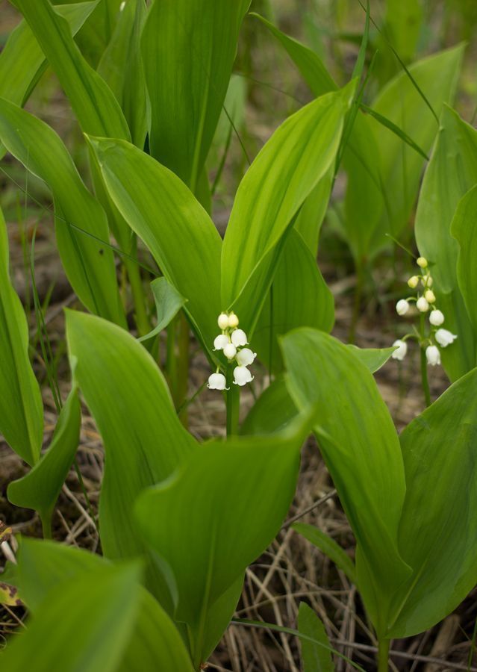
Which object has the greater depth, the broad green leaf @ column 355, row 456 or the curved flower stem @ column 424, row 364? -> the curved flower stem
From this vantage point, how far off is the dry stick @ column 309, row 509, in centimetres? -> approximately 61.0cm
Guess how far the white flower cluster @ column 424, row 308 is from the lens. Give it in centimetres. -> approximately 58.8cm
From the camera, how far is the point at column 470, row 550, in centimetres? -> approximately 51.9cm
I'd like to know which is nearer the camera: the point at column 198, row 116 or the point at column 95, row 389. -> the point at column 95, row 389
What depth does the camera see the point at column 416, row 398 at, in centimetres? -> approximately 81.9cm
